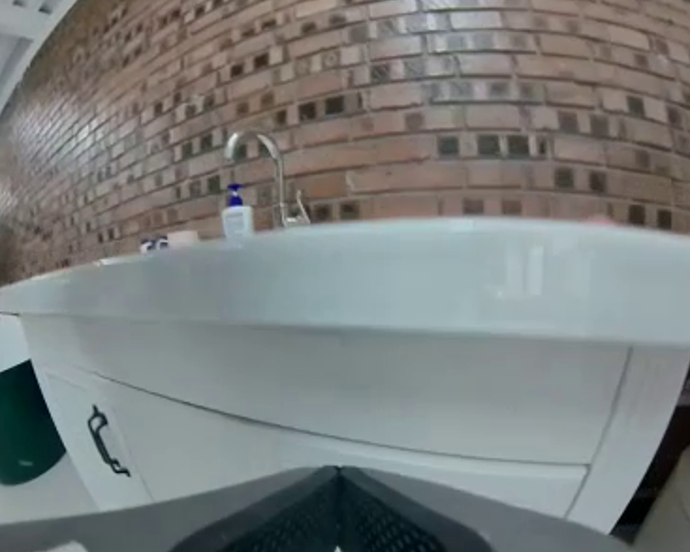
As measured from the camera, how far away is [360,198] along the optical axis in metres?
0.70

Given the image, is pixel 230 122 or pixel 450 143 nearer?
pixel 450 143

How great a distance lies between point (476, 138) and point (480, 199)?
14.9 centimetres

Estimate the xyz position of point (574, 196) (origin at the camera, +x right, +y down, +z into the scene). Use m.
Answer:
(0.536, -0.207, 0.569)

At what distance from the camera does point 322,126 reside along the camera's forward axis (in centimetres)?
71.4

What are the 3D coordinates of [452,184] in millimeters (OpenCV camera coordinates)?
(248, -218, 645)

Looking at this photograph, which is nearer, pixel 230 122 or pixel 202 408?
pixel 202 408

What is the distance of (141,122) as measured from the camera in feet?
2.92

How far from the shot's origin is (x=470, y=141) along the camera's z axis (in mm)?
625

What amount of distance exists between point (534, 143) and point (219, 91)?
885 millimetres

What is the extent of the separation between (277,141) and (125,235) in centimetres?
73.2

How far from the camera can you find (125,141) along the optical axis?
925 millimetres

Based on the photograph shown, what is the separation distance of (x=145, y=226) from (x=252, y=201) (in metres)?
0.48

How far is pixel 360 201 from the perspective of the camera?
0.70 m

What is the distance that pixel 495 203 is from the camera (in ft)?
2.04

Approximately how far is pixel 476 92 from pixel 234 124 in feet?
2.15

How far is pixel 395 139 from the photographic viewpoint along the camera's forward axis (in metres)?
0.67

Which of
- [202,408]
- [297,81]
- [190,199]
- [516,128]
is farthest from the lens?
[190,199]

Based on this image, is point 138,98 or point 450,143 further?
point 138,98

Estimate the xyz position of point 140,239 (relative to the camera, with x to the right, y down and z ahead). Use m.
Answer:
(-0.759, -0.160, 0.939)

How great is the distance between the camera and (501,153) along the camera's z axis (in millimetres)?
609

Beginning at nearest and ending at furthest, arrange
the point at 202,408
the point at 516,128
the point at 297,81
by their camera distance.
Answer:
1. the point at 202,408
2. the point at 516,128
3. the point at 297,81

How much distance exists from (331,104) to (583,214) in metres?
0.67
